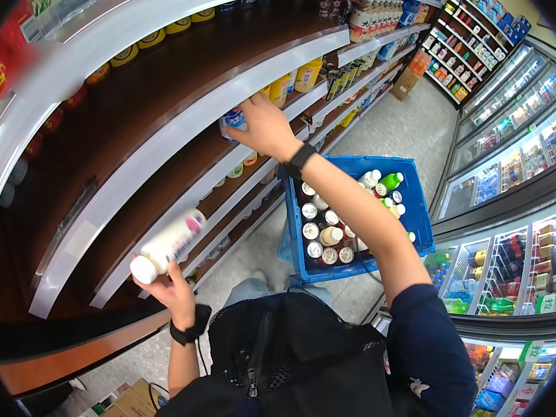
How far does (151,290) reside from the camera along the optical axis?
0.26m

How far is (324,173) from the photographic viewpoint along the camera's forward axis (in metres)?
0.30

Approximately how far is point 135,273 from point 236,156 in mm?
327

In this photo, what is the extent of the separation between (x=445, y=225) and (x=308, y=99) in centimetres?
132.1

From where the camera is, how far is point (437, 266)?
113.1 cm

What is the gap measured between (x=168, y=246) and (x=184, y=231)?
0.04 m

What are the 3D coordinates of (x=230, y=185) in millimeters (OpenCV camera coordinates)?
(-154, -74, 688)

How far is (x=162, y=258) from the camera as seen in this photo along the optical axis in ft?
0.87

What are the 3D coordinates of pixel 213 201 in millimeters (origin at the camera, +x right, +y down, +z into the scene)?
(-204, -21, 662)

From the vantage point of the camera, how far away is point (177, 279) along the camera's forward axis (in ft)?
0.94

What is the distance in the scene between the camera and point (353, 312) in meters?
1.29

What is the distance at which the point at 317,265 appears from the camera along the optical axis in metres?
0.76

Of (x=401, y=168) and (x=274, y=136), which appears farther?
(x=401, y=168)

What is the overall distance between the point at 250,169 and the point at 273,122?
40.6 cm

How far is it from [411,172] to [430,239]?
30.5 centimetres

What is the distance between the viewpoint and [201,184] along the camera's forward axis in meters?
0.42

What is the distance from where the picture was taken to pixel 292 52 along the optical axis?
300mm

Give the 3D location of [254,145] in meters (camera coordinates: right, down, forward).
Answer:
(-0.037, -0.099, 0.324)

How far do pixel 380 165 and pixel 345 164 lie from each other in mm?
150
